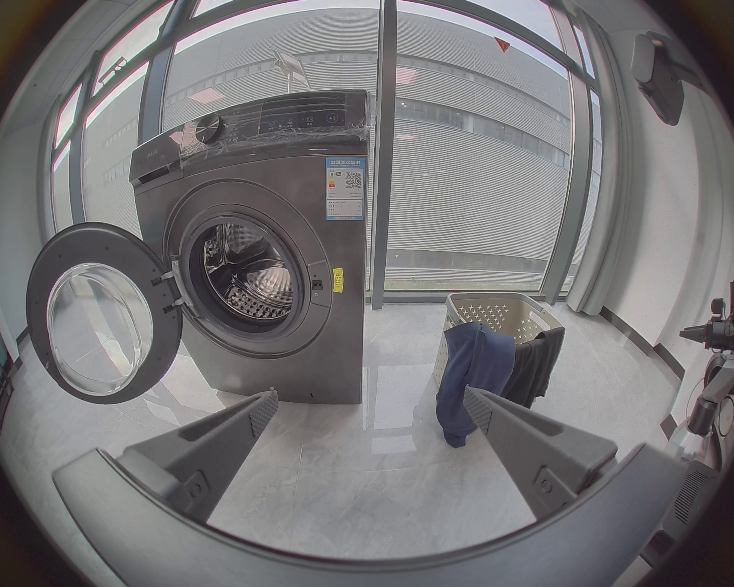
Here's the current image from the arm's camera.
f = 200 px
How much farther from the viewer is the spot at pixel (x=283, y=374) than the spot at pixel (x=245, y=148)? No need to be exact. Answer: 28 cm
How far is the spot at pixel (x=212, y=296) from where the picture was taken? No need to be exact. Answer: 49 cm
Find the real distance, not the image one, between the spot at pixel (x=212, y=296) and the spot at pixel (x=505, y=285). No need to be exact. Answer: 180 cm
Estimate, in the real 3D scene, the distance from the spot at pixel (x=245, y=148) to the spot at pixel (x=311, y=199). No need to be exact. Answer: 16 cm
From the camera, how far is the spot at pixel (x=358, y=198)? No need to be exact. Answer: 33 cm
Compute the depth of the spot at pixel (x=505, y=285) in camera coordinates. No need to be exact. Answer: 138 cm
